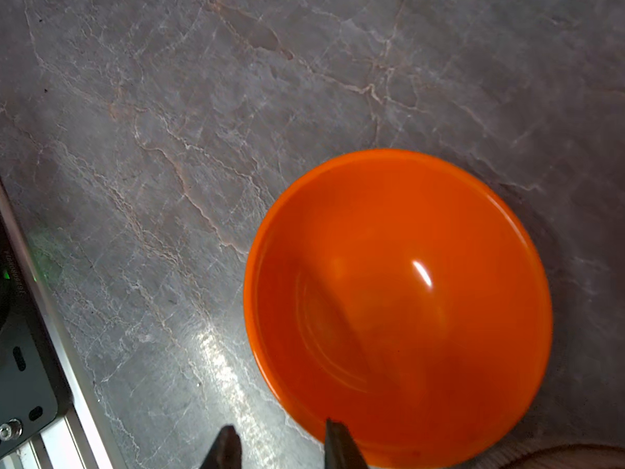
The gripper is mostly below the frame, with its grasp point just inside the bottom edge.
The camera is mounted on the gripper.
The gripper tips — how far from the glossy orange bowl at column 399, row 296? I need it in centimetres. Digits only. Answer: 9.6
